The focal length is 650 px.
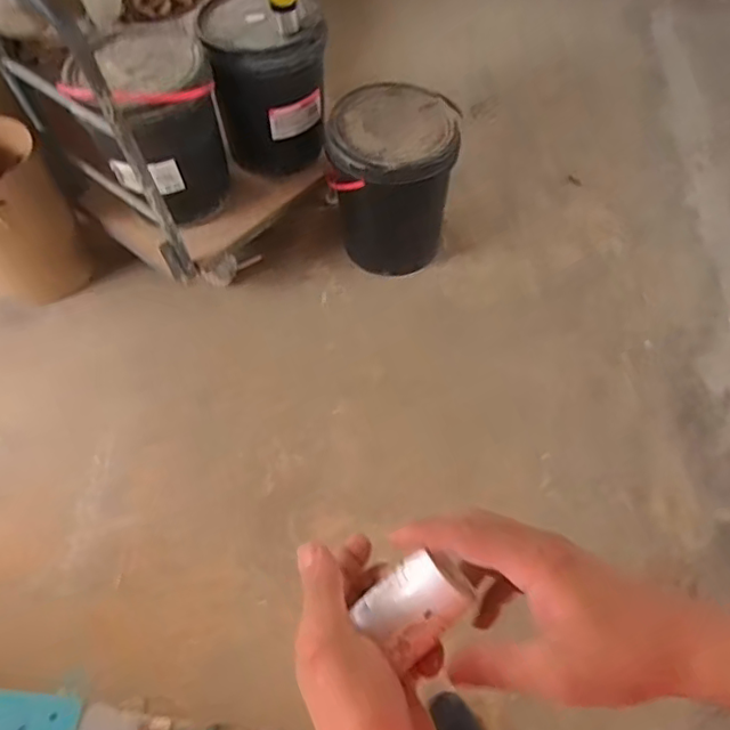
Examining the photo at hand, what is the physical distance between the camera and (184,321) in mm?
1629

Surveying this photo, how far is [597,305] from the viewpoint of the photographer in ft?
4.654

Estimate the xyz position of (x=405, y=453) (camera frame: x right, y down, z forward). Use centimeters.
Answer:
(9.3, 20.4, 149.3)

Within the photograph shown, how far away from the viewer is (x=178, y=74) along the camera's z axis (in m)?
1.332

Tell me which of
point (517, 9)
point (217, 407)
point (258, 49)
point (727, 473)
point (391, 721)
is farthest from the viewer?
point (517, 9)

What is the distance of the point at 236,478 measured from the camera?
4.816ft

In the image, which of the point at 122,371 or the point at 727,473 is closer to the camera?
the point at 727,473

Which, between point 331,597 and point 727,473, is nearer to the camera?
point 331,597

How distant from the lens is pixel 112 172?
4.808 ft

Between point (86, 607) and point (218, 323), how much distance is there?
0.706 meters

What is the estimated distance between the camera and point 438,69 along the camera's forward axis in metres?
2.095

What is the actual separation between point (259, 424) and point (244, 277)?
40.9 centimetres

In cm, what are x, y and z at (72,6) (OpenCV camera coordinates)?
(-70.8, -86.8, 156.9)

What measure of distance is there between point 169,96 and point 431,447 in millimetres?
929

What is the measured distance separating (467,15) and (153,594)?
2.008 meters

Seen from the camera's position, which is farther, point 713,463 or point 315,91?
point 315,91

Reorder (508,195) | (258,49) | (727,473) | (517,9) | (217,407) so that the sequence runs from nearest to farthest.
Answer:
(727,473) → (258,49) → (217,407) → (508,195) → (517,9)

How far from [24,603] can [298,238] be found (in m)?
1.048

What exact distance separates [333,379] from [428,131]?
61.2 centimetres

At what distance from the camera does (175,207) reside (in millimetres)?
1486

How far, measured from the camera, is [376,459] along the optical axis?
1490 millimetres

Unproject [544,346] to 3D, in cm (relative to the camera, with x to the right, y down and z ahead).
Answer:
(41.0, -4.3, 147.9)

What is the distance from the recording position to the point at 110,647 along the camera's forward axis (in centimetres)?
128.4
